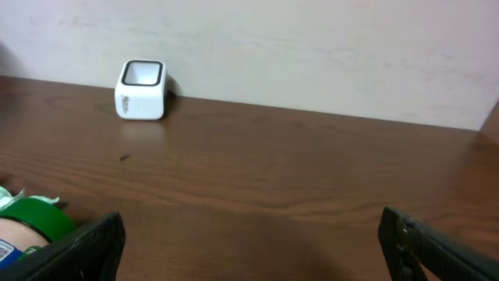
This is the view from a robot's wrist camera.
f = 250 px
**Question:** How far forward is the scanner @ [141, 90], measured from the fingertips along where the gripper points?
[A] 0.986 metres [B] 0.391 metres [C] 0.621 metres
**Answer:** [B]

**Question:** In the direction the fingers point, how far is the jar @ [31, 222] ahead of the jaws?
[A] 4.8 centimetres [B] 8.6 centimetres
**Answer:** [B]

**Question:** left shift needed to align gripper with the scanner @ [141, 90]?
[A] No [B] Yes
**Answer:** [B]

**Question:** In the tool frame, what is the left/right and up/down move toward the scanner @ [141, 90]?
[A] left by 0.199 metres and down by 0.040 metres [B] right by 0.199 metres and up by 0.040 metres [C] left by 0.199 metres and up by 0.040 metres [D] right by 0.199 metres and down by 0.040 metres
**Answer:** [A]

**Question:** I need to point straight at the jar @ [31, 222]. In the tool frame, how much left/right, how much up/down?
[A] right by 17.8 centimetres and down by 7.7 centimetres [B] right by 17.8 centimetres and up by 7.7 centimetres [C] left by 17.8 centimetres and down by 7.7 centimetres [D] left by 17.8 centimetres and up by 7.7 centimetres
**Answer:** [C]

